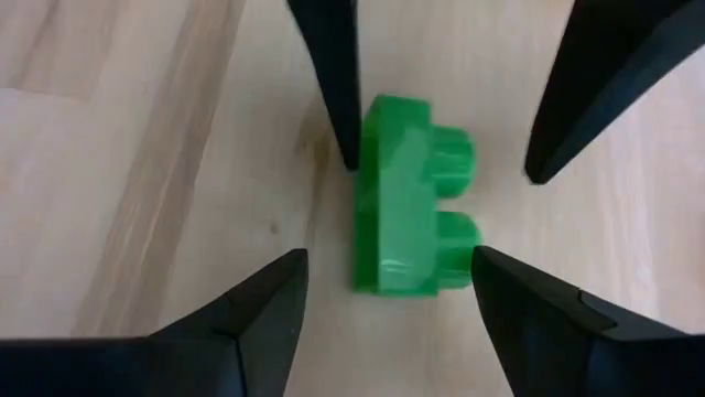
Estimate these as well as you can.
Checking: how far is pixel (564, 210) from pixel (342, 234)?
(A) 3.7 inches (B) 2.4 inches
A

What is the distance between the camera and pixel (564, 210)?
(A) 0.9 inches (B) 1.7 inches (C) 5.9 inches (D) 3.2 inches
C

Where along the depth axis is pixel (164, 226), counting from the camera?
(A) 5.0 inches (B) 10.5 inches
A

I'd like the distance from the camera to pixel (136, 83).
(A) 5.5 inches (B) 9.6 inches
A

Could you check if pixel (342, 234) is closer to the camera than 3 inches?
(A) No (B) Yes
A

